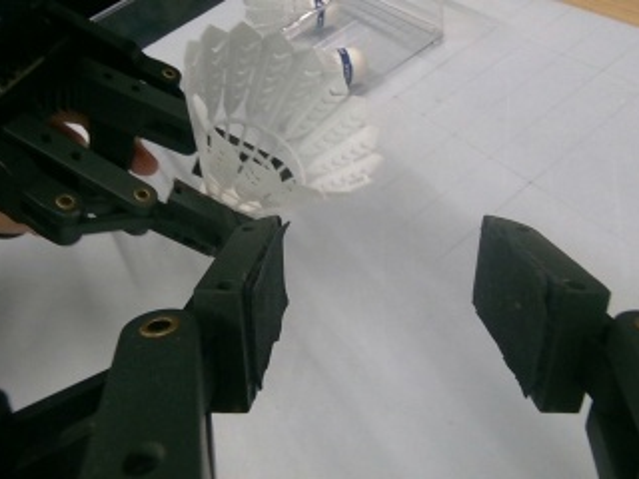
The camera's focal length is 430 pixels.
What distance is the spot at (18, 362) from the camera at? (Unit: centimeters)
Roughly 26.6cm
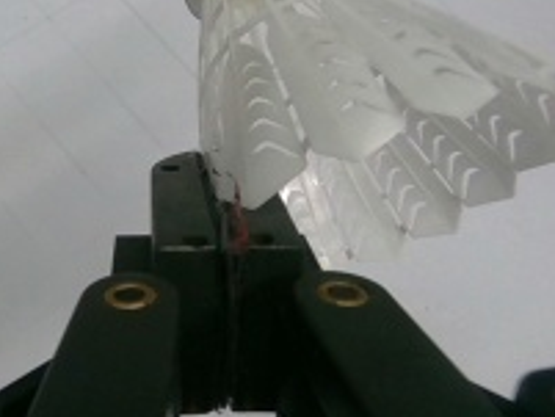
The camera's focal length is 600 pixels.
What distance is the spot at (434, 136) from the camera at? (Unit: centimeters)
Roughly 10.2cm
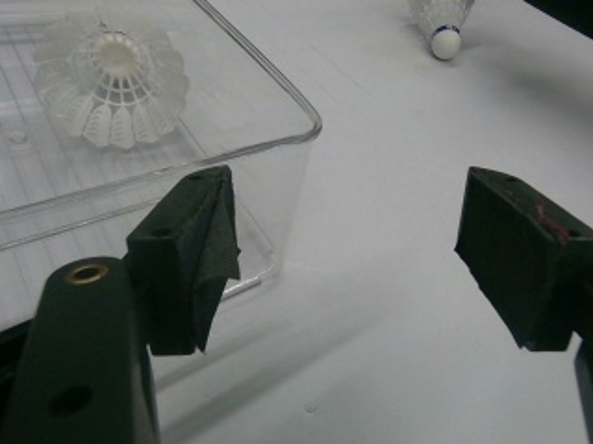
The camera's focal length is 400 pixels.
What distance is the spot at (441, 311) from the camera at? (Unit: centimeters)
Roughly 17.8cm
